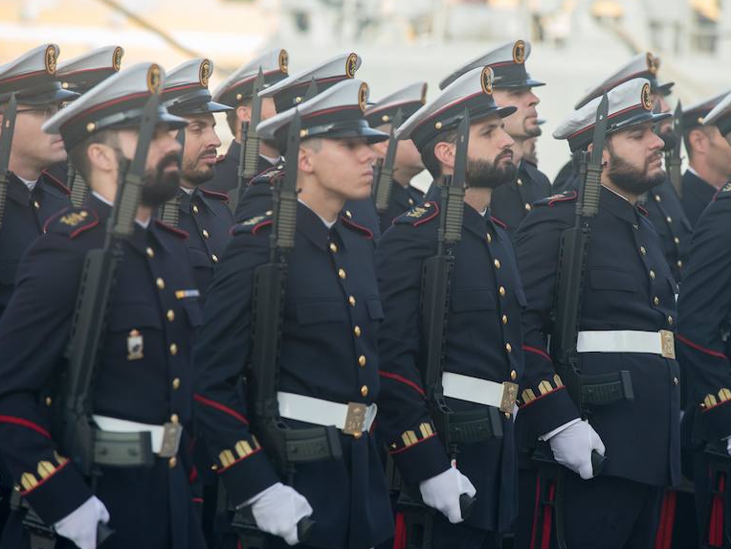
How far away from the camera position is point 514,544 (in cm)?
1064

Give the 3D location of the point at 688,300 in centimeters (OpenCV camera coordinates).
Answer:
(124, 10, 1119)

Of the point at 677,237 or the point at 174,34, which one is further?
the point at 174,34

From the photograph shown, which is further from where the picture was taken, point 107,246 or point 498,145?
point 498,145

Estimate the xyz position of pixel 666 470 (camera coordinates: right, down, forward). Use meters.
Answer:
(1.06, 0.69, 10.30)

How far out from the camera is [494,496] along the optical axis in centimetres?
948

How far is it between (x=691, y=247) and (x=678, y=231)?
1.64m

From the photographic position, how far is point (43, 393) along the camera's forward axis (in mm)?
7351

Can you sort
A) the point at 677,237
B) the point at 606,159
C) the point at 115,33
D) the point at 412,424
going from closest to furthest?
the point at 412,424 → the point at 606,159 → the point at 677,237 → the point at 115,33

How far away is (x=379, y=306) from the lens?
8.76 m

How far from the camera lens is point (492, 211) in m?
12.7

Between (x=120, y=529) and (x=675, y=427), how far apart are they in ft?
11.4

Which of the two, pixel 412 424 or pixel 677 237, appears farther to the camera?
pixel 677 237

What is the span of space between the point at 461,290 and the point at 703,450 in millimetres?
2307

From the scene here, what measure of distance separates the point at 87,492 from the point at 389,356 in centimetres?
223

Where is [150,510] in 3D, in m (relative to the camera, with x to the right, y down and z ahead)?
(-0.55, 0.61, 7.49)

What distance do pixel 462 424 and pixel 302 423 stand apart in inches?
44.8

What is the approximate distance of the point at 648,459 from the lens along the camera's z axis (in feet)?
33.4

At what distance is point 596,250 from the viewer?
1043 cm

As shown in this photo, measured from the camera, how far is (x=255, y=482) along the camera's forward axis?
782 centimetres

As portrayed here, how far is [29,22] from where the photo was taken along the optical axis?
4942cm

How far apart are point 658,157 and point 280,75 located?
271 centimetres

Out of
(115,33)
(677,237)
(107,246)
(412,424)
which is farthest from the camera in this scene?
(115,33)
